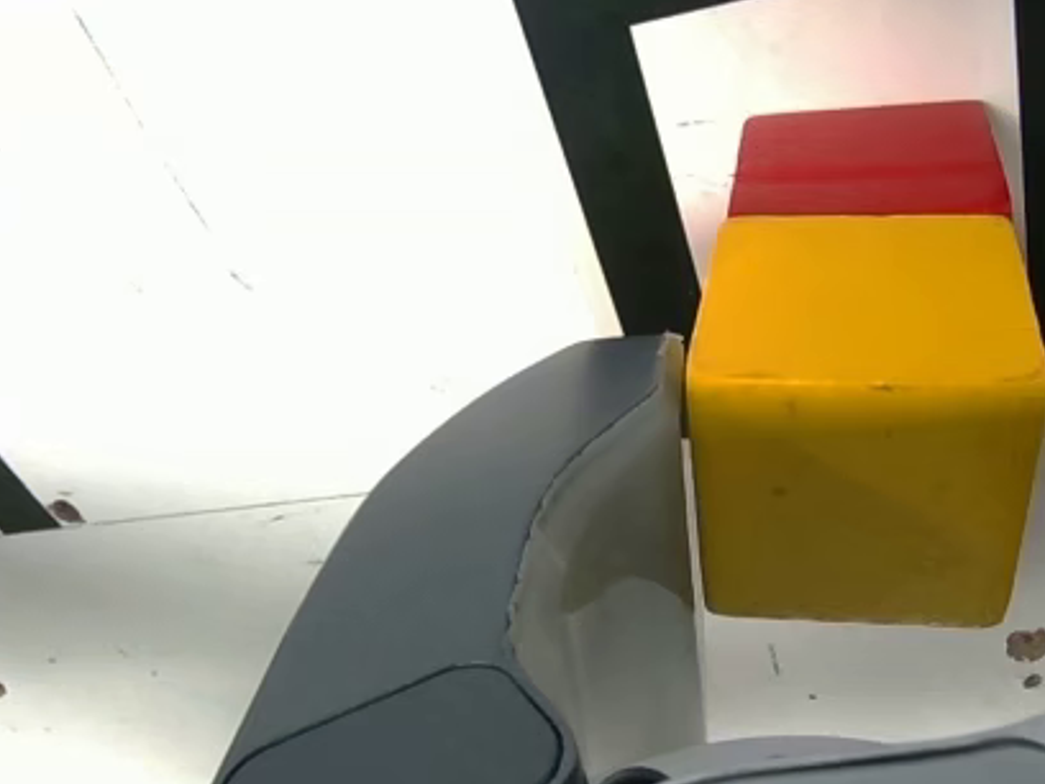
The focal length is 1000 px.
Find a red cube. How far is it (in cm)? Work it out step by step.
Location: (866, 160)
Edges: (738, 158), (1000, 158)
Span in the image = 1000 - 738 = 262 px
Actual span ≈ 4.0 cm
Distance from the camera = focal length * actual span / span in the image = 1000 * 4.0 / 262 = 15.3 cm
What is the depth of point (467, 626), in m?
0.079
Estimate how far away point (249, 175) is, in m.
0.193
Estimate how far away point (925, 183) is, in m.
0.144
